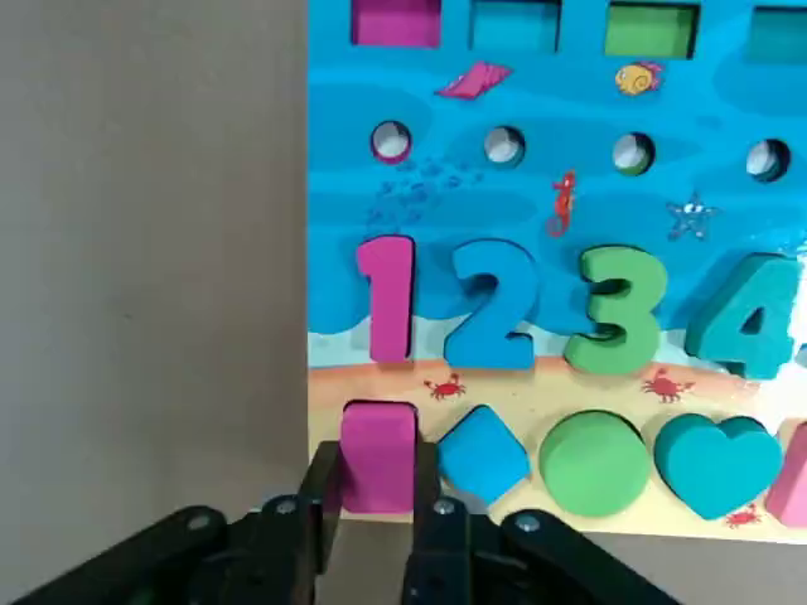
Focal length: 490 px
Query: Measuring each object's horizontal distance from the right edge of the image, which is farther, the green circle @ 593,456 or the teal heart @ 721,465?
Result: the green circle
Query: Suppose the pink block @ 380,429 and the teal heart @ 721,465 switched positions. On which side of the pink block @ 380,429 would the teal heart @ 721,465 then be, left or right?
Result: left
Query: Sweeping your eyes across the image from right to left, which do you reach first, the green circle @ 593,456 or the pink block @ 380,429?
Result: the green circle
